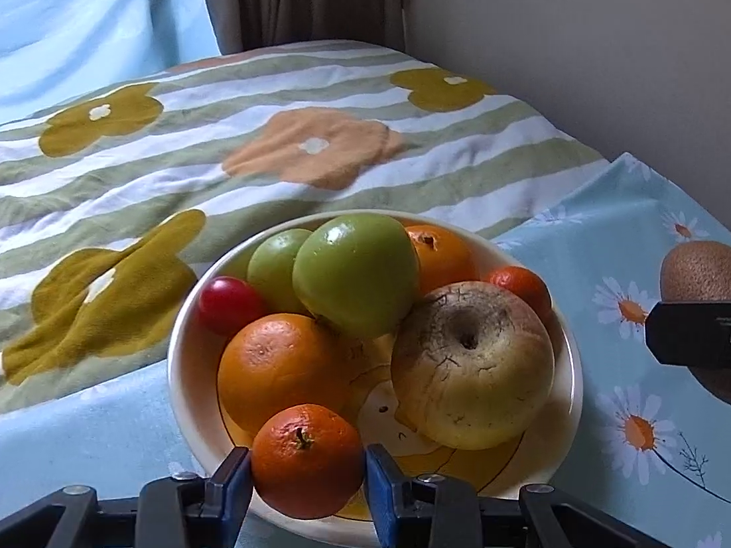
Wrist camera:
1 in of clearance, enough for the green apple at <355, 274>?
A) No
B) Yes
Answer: A
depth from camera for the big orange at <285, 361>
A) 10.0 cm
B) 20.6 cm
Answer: B
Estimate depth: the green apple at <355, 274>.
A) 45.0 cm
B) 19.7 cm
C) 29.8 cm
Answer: B
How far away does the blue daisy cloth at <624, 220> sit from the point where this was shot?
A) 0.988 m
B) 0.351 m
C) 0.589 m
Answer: B
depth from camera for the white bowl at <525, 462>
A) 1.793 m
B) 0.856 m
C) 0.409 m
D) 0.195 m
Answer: D
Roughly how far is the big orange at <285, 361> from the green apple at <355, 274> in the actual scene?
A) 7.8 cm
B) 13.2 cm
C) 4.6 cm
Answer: C
